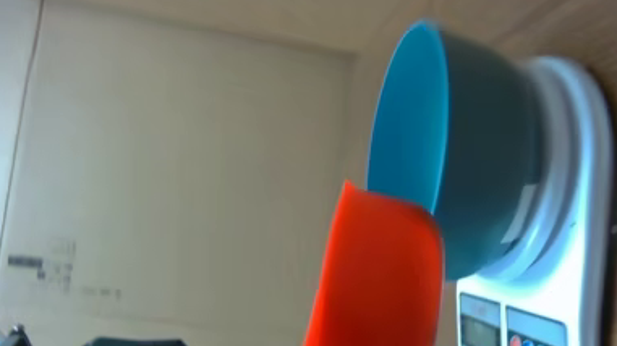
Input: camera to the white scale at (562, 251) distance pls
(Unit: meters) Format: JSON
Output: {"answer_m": 0.281}
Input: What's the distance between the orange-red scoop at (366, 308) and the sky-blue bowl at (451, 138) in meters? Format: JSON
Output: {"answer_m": 0.157}
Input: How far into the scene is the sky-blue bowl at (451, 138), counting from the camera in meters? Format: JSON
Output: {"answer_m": 0.255}
